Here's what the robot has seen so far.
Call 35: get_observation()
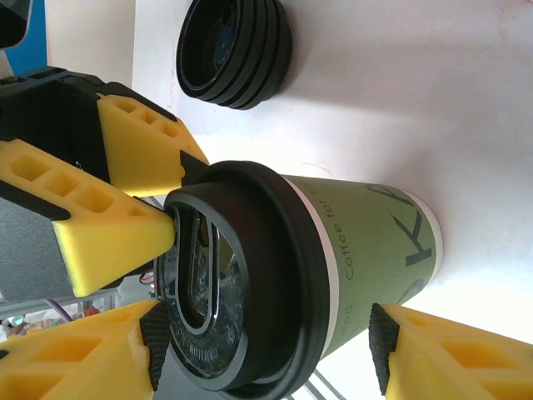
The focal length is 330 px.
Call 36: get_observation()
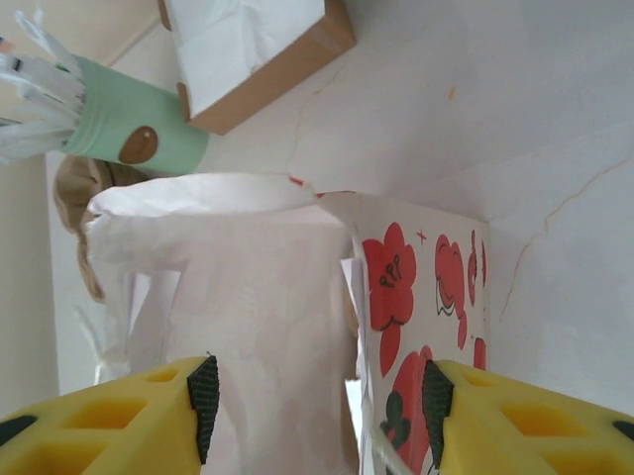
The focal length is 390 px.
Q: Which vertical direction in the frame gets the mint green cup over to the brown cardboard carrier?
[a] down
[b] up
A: b
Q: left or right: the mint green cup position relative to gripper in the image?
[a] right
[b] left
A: b
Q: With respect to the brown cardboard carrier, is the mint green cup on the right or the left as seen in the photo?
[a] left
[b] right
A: a
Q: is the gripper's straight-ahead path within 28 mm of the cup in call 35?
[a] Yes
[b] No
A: a
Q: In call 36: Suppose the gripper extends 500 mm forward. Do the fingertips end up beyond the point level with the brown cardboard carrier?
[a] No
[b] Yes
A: b
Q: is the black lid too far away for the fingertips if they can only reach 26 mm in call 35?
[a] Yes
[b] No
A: b
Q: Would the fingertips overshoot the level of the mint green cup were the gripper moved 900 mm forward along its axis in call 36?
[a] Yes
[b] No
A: a
